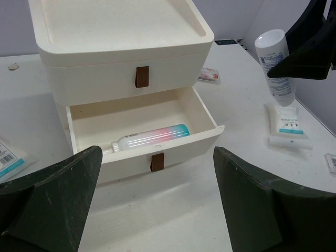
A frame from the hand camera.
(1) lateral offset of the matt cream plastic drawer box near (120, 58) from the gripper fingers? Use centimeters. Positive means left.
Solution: 5.7
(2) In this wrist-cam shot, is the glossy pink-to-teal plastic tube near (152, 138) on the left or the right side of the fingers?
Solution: left
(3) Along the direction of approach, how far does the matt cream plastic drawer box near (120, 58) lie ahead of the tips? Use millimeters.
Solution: 178
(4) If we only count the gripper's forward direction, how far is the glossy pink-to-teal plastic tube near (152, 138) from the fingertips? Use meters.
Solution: 0.129
